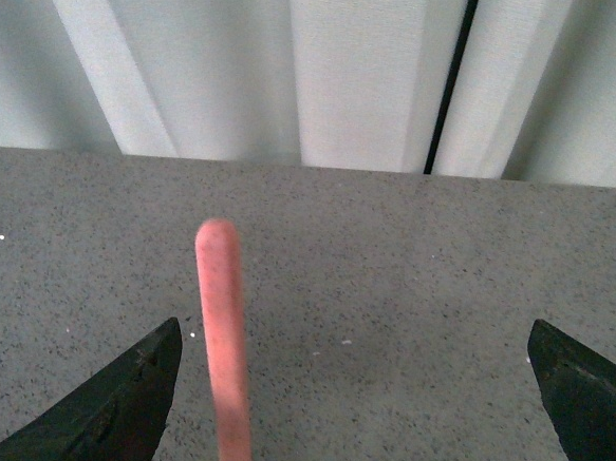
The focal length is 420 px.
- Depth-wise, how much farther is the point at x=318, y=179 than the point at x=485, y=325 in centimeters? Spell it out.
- eleven centimetres
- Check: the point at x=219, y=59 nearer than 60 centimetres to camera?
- yes
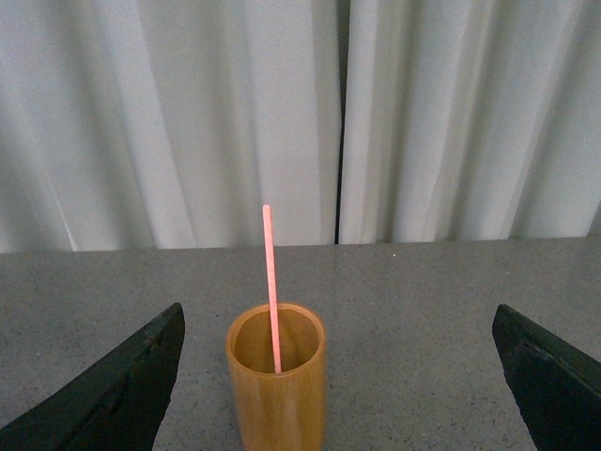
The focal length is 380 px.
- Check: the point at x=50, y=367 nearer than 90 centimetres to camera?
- yes
